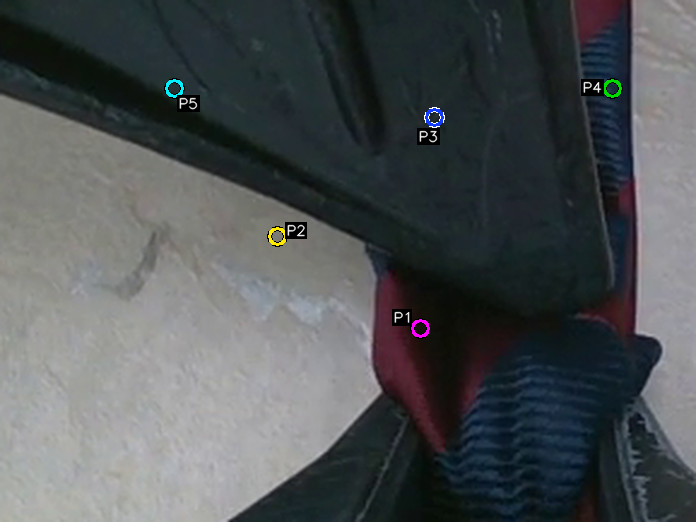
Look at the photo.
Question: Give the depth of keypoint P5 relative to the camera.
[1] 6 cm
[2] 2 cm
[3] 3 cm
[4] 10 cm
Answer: 4

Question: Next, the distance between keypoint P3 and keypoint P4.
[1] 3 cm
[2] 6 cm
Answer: 2

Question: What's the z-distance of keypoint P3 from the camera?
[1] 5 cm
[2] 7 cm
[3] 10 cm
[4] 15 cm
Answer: 3

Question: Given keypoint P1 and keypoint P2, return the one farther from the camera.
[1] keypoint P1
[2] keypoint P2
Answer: 2

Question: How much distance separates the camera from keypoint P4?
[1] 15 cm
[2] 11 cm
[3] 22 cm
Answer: 1

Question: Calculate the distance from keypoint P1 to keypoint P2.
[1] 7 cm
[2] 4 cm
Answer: 2

